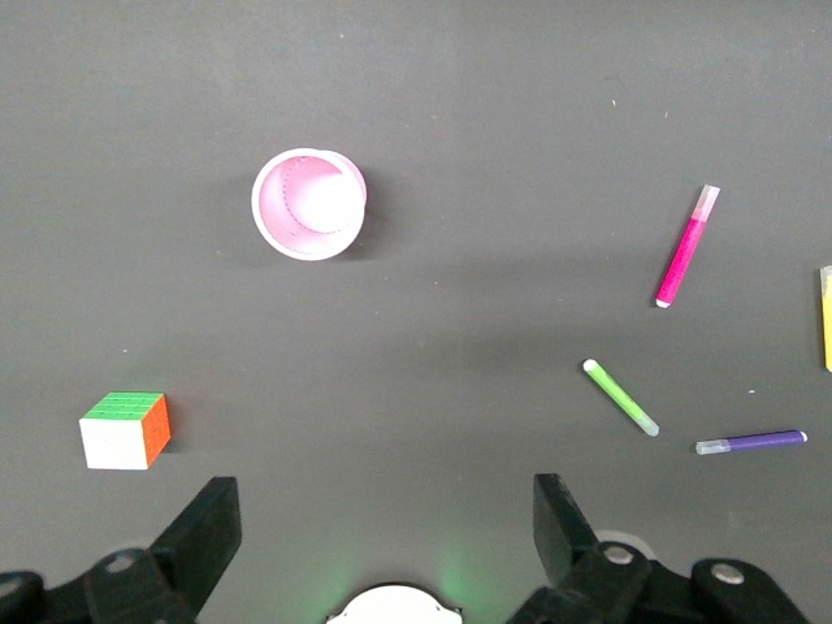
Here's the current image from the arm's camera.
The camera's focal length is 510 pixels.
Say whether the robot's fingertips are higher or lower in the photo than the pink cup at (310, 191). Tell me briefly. In the photo, the robot's fingertips appear lower than the pink cup at (310, 191).
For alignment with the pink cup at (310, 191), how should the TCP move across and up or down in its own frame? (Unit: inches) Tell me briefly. Go 3.9 in left and 6.2 in up.
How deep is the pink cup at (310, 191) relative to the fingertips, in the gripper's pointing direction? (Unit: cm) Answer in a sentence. The along-axis distance from the fingertips to the pink cup at (310, 191) works out to 35.1 cm.
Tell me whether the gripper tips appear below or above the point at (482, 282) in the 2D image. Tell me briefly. The gripper tips appear below the point at (482, 282) in the 2D image.
